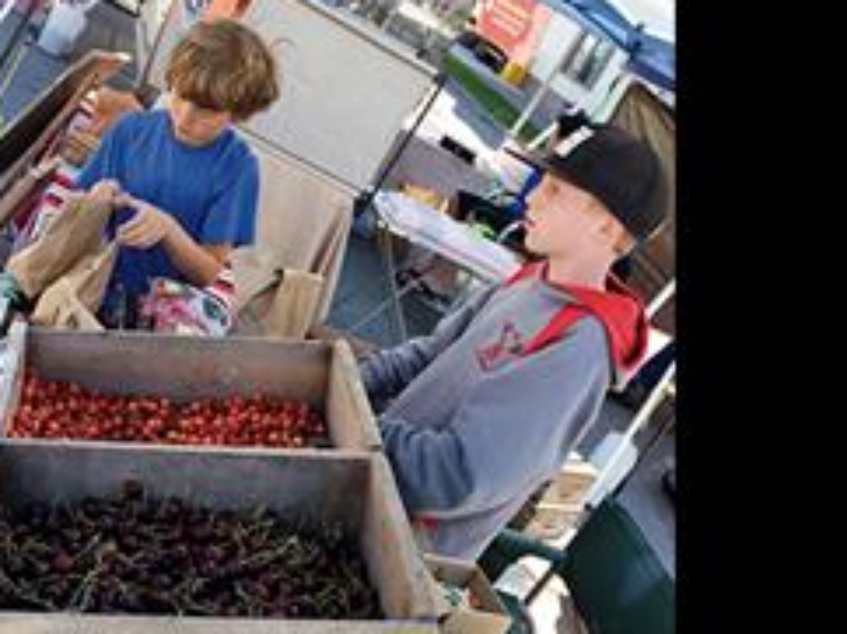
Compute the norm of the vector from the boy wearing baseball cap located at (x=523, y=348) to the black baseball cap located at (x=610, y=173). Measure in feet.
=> 0.9
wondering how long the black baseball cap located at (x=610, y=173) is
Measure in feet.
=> 0.8
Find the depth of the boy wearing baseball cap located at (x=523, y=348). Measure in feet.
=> 4.9
